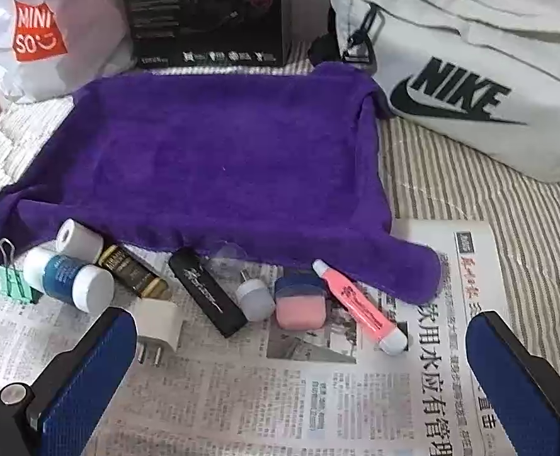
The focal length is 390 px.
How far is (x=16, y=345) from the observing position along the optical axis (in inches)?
9.93

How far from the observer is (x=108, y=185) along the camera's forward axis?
0.352 m

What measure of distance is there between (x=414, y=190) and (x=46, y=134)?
1.449ft

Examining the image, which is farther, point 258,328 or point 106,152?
point 106,152

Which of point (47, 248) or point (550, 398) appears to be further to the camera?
point (47, 248)

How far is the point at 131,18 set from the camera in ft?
1.420

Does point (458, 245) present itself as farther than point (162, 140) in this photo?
No

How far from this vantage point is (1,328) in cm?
26.2

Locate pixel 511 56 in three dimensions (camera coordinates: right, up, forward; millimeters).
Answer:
(208, 152, 279)

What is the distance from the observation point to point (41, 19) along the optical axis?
1.152 ft

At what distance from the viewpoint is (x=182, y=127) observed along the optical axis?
399 millimetres

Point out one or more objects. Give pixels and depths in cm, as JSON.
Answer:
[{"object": "pink case", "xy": [299, 301], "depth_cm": 25.9}, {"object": "pink highlighter", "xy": [360, 299], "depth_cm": 26.0}, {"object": "small grey-white cap", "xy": [255, 294], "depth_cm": 25.8}, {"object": "plug", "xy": [158, 329], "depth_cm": 24.0}]

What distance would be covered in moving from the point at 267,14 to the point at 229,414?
0.421 meters

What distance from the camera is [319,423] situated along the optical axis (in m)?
0.218

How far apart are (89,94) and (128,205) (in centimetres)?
17.9

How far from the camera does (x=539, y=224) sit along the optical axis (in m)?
0.302

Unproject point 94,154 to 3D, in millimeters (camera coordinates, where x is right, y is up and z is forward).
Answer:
(-203, 76, 382)

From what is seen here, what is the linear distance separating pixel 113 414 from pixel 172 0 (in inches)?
17.60
